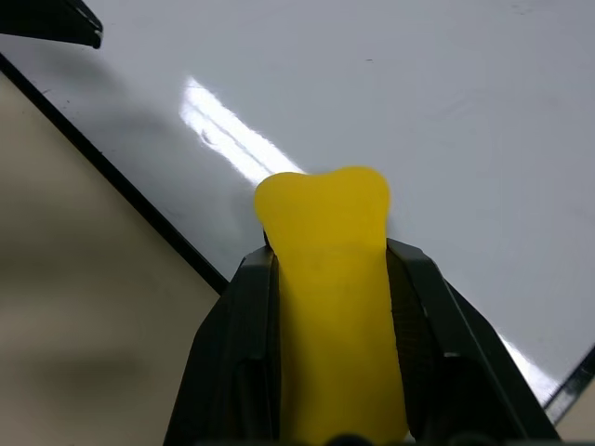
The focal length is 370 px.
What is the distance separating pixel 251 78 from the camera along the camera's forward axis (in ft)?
0.433

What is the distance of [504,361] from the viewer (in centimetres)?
6.1

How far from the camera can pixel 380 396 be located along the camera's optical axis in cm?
7.9

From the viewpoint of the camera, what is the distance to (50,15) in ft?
0.313

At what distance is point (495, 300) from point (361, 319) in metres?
0.047

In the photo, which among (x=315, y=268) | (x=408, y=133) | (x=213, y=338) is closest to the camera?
(x=213, y=338)

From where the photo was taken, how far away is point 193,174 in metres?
0.121

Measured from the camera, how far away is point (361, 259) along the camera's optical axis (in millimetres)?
91

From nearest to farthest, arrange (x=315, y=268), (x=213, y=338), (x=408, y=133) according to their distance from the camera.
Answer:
(x=213, y=338), (x=315, y=268), (x=408, y=133)

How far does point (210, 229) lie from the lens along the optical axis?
4.52 inches

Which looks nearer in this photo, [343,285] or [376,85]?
[343,285]

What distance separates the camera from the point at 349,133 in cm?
12.5

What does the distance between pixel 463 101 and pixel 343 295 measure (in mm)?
85

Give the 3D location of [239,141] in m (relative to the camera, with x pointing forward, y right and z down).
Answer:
(0.125, -0.018, -0.028)

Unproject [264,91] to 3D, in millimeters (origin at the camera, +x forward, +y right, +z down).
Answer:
(131, -10, -47)

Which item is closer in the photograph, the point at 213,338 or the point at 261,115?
the point at 213,338

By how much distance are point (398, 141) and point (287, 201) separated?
1.99 inches

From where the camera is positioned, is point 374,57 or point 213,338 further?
point 374,57

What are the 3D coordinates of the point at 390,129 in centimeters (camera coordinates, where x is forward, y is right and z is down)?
(12.5, 3.3, -3.2)

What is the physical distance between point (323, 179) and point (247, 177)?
3.3cm

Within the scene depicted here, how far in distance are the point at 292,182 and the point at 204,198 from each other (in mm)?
35

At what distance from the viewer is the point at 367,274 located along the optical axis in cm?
8.9

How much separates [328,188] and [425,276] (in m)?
0.035
